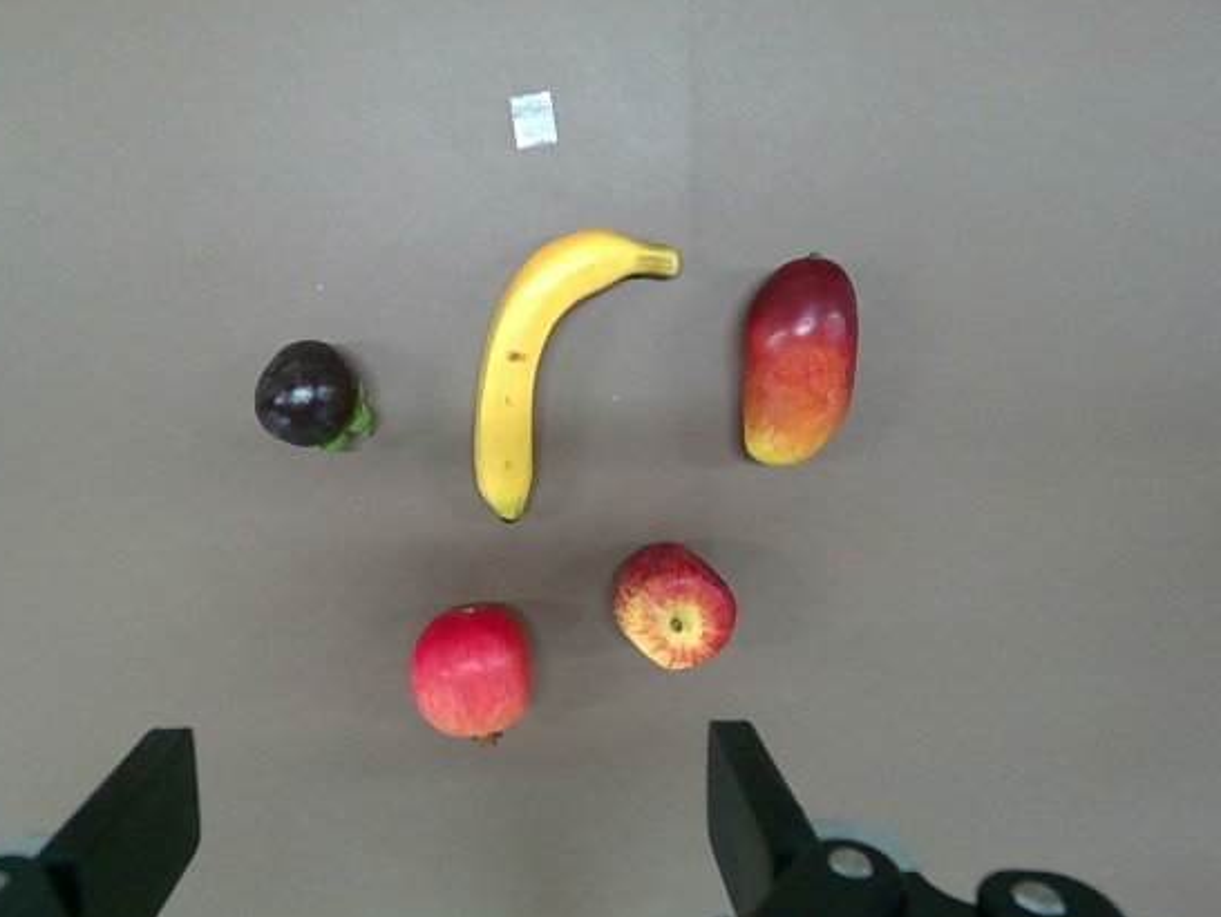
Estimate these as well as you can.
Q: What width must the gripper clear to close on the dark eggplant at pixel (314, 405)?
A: 6.0 centimetres
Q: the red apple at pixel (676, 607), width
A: 7.4 centimetres
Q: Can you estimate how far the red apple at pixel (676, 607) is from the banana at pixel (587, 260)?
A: 20.6 centimetres
